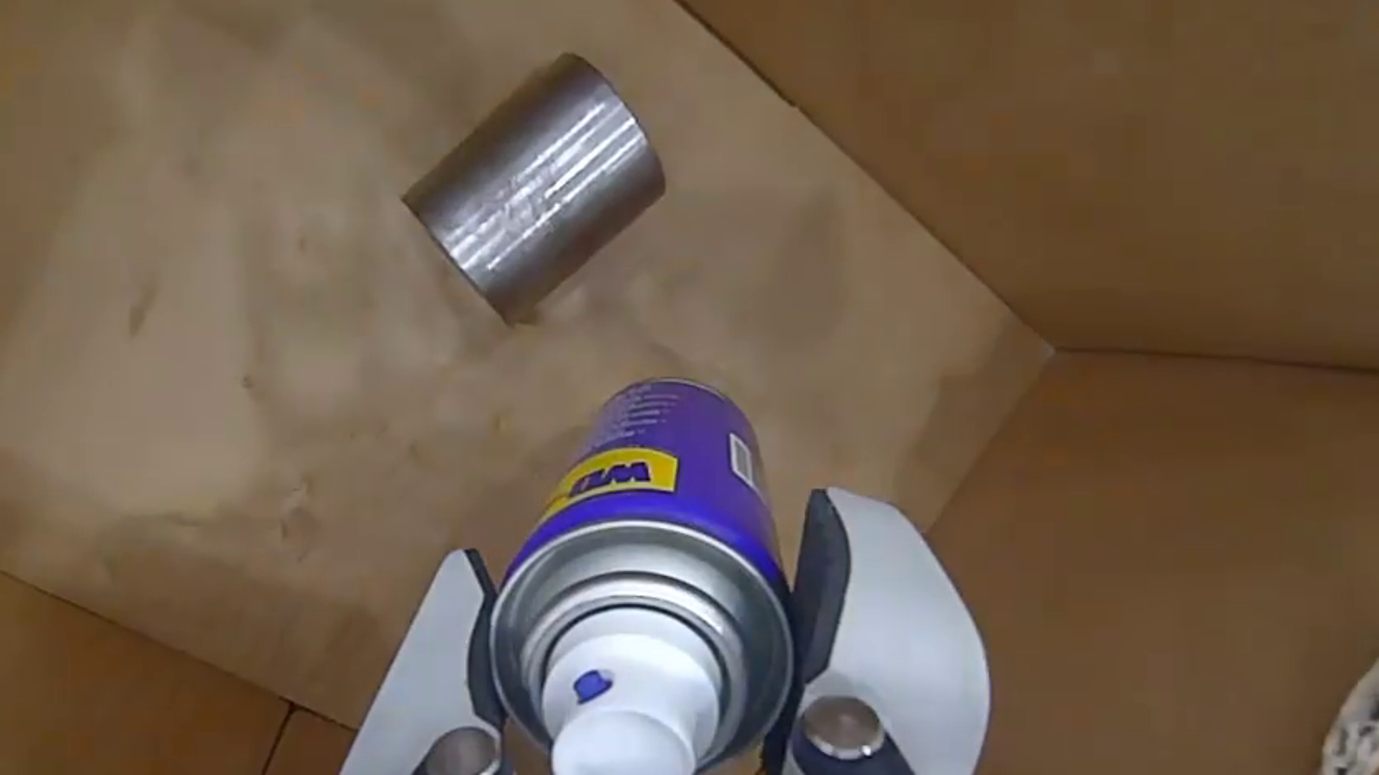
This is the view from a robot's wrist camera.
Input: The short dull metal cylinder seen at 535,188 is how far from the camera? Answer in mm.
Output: 183
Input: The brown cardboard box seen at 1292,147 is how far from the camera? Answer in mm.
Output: 125
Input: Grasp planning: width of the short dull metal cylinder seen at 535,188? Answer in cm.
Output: 5.5
